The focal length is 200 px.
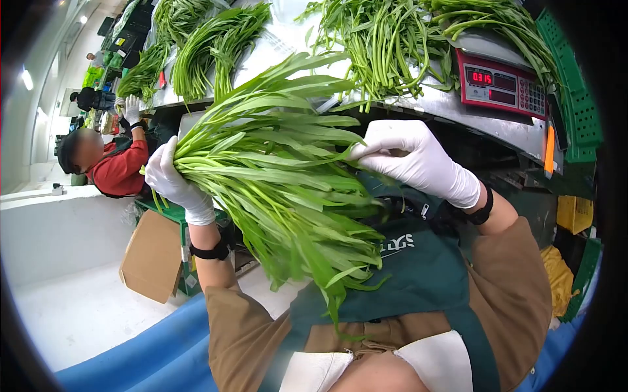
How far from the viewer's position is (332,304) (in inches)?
7.07

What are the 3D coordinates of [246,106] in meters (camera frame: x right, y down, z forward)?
(-0.053, -0.082, 0.172)

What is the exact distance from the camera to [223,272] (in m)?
0.350

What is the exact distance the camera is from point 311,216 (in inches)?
7.89

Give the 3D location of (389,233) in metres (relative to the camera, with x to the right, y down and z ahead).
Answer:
(0.159, 0.075, 0.343)

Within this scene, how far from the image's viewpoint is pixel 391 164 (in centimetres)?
19.2

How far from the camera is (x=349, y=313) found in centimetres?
21.9

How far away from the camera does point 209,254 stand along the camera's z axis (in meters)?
0.332

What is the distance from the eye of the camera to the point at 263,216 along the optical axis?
0.195m

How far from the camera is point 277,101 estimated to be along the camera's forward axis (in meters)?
0.177

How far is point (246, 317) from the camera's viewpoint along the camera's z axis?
261 mm
